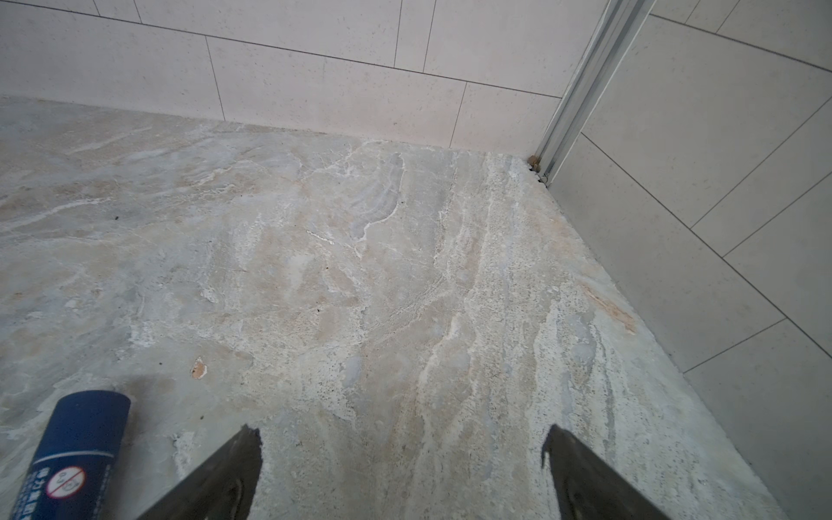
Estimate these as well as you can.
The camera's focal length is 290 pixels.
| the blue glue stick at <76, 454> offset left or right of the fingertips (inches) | left by 5.2 |
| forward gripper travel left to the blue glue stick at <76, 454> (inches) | 0.6 |
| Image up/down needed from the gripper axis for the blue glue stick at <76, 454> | down |
